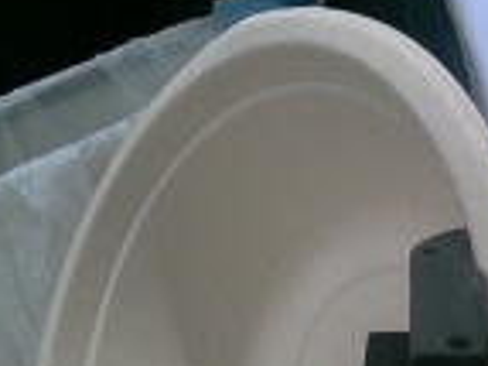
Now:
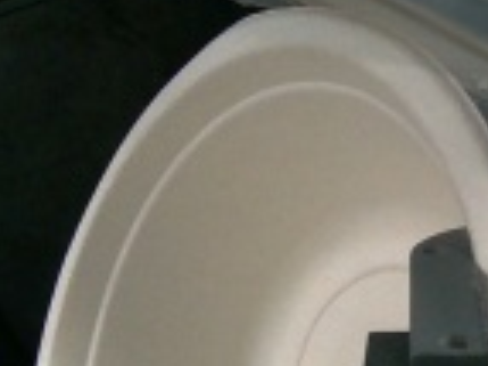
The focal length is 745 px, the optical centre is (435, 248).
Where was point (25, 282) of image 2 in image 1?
out of view
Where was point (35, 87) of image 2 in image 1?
out of view
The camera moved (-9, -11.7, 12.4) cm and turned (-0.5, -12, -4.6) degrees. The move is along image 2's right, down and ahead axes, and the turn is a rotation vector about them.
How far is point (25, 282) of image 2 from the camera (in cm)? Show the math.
Match in image 1: out of view, so can't triangulate
Depth by eye ≈ 107.6 cm
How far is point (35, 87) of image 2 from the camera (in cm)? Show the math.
Match in image 1: out of view, so can't triangulate
Depth by eye ≈ 105.2 cm
